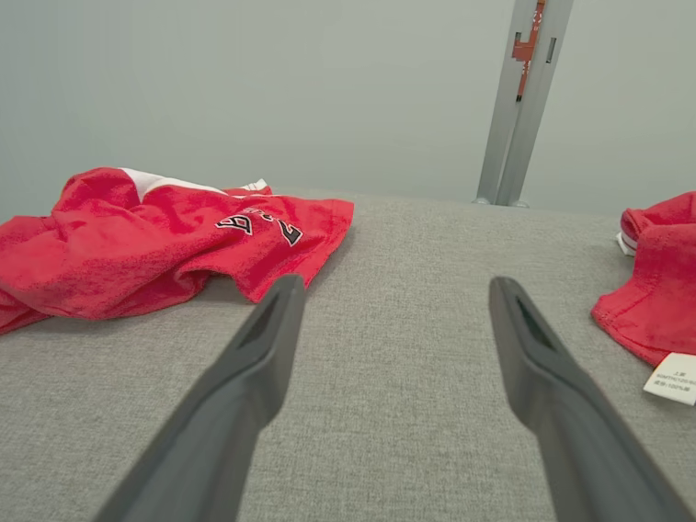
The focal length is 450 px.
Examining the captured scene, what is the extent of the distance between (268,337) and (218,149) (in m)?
0.73

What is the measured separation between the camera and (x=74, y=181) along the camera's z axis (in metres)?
0.37

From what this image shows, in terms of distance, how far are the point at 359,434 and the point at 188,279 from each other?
0.474 ft

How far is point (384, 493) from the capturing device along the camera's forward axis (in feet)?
0.62

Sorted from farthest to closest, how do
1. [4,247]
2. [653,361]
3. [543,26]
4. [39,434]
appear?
[543,26] > [4,247] > [653,361] > [39,434]

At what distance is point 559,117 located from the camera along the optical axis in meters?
0.68

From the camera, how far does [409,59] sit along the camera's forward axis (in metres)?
0.66

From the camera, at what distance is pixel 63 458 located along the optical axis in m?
0.20

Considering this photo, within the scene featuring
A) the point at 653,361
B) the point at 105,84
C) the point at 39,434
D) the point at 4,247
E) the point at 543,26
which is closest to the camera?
the point at 39,434

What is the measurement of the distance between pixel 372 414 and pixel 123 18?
27.55 inches

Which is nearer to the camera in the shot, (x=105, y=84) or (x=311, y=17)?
(x=311, y=17)

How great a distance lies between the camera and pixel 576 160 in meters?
0.71

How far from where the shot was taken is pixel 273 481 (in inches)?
7.68

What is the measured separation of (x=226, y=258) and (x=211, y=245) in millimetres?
15

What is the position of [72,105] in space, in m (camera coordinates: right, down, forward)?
(-0.435, -0.247, 0.736)

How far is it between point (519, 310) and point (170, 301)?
24.3 centimetres

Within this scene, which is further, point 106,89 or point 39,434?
point 106,89

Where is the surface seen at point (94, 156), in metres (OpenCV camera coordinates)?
(-0.422, -0.174, 0.778)

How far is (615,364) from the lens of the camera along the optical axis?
24.9 centimetres

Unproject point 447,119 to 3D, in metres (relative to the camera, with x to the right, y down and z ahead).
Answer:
(0.157, -0.223, 0.701)

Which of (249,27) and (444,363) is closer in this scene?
(444,363)

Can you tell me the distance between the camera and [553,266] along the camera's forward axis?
0.34 meters

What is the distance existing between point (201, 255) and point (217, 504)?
231mm
